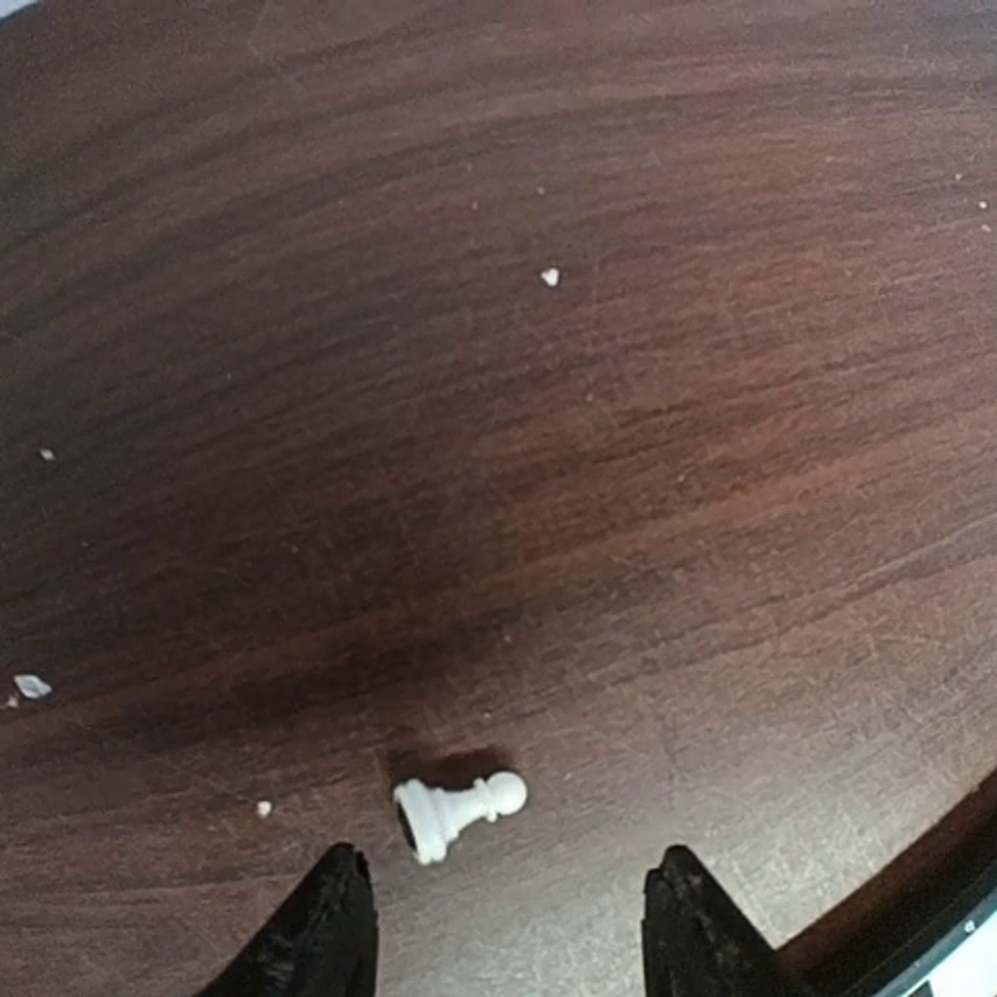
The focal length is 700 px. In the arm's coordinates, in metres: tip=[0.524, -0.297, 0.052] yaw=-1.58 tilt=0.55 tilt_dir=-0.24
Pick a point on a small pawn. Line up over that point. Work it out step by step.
Small pawn: pixel (435, 815)
Going straight down, the gripper lands at: (482, 808)
Error right in the image ≈ -0.009 m
Error up in the image ≈ -0.001 m
Image right, in the arm's axes = (cos(yaw), sin(yaw)) = (cos(-1.58), sin(-1.58)) = (-0.009, -1.000)
Image up, in the arm's axes = (-sin(yaw), cos(yaw)) = (1.000, -0.009)
Move = error right · image right + error up · image up = -0.009 · (-0.009, -1.000) + (-0.001) · (1.000, -0.009) = (-0.001, 0.009) m
New position = tip + move = (0.524, -0.297) + (-0.001, 0.009) = (0.523, -0.288) m
Distance to move = √((-0.001)² + 0.009²) = 0.009 m
Lined up to begin with (within 0.02 m)? 0.009 < 0.02, so yes
